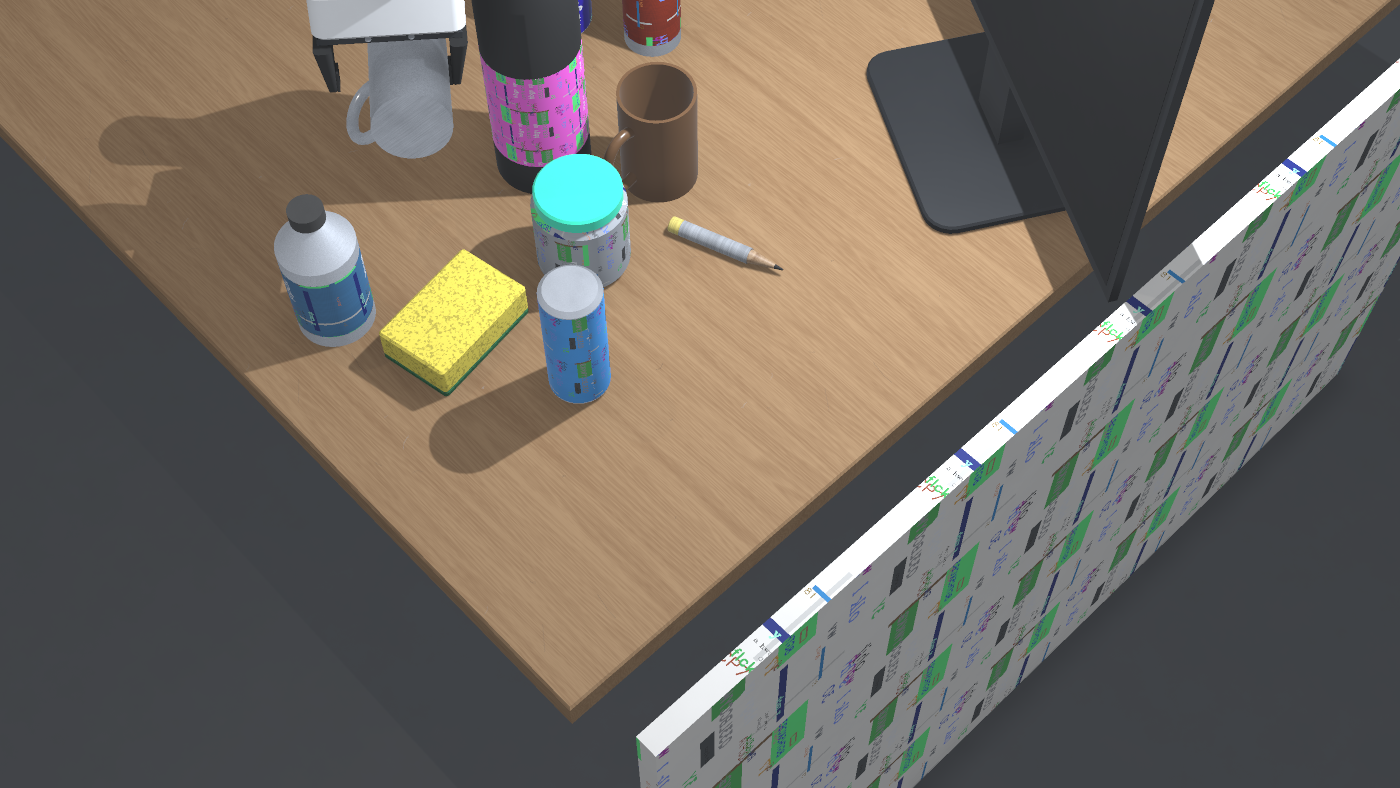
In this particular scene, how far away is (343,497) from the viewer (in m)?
2.192

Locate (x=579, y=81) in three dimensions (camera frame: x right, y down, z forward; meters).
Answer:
(-0.104, -0.270, 1.583)

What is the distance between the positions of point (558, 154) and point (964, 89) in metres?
0.393

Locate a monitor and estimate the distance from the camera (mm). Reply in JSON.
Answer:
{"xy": [1071, 103], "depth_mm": 1452}

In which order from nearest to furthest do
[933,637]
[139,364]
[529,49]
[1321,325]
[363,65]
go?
[529,49] < [933,637] < [363,65] < [1321,325] < [139,364]

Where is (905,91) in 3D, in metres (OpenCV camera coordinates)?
(0.193, -0.284, 1.721)

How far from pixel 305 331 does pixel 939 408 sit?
0.929 meters

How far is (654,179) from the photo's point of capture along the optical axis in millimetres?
1638

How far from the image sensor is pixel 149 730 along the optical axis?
2036 millimetres

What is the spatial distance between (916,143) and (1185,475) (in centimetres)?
54.0

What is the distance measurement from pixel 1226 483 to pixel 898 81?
0.759 meters

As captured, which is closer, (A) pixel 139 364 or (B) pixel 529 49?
(B) pixel 529 49

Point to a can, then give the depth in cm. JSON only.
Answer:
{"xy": [574, 333], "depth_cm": 145.7}

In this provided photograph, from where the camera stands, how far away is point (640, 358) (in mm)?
1576

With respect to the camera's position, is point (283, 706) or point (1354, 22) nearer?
point (1354, 22)

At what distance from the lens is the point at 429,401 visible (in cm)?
155.4

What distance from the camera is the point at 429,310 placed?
1559 millimetres

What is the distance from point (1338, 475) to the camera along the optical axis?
2.200 meters

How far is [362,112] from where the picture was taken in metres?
1.725
